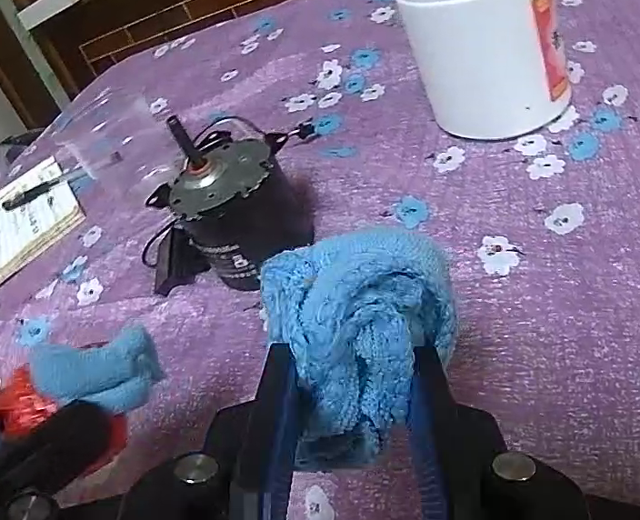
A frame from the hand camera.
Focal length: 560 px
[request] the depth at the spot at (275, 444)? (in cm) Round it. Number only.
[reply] 9
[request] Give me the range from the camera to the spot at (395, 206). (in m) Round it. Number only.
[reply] 0.27
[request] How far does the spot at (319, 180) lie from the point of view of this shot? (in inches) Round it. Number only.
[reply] 12
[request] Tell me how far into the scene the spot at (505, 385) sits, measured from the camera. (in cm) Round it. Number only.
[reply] 18
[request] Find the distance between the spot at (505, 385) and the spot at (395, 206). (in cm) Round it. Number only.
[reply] 12
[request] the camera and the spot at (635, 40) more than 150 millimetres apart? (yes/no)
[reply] Yes.
